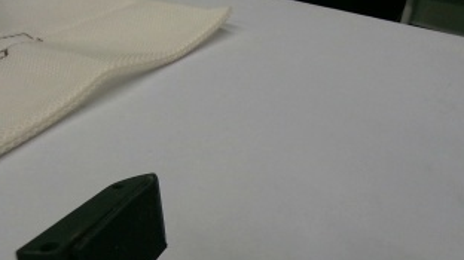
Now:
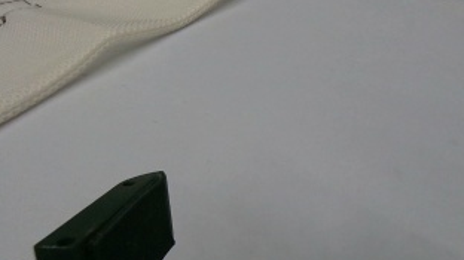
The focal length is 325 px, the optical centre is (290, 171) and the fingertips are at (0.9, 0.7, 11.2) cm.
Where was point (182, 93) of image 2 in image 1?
[177, 123]
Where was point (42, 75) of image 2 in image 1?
[42, 106]
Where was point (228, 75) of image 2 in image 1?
[221, 105]
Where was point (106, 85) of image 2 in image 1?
[104, 116]
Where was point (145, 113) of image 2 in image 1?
[140, 143]
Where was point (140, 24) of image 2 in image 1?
[136, 57]
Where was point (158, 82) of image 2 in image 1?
[154, 113]
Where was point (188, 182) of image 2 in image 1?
[180, 208]
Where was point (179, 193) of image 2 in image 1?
[172, 219]
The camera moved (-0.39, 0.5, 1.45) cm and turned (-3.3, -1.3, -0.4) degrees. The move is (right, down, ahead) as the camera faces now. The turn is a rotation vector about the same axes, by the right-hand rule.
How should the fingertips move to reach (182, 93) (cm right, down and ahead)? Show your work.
Match in image 1: (177, 123)
Lens distortion: small, but there's too little parallax to triangulate reliably
Depth: about 23.4 cm
Right of the camera = (x - centre x) * depth / focal length = (182 - 290) * 23.4 / 325 = -7.8 cm
Down from the camera = (y - centre y) * depth / focal length = (93 - 171) * 23.4 / 325 = -5.6 cm
From the fingertips = (right, down, depth) - fingertips = (-7.8, -5.6, 23.4) - (0.9, 0.7, 11.2) = (-8.7, -6.3, 12.2) cm
Would the fingertips close on that exact spot? no
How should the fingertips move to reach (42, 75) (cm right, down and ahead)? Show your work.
Match in image 1: (42, 106)
Lens distortion: small, but there's too little parallax to triangulate reliably
Depth: about 23.4 cm
Right of the camera: about -18.1 cm
Down from the camera: about -7.1 cm
From the fingertips = (right, down, depth) - fingertips = (-18.1, -7.1, 23.4) - (0.9, 0.7, 11.2) = (-19.0, -7.8, 12.2) cm
Would the fingertips close on that exact spot? no
